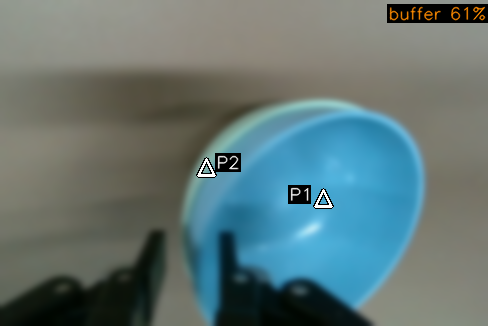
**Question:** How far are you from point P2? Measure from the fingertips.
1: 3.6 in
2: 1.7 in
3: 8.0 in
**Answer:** 2

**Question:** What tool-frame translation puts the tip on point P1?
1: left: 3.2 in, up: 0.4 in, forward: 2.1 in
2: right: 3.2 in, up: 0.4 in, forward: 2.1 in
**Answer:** 2

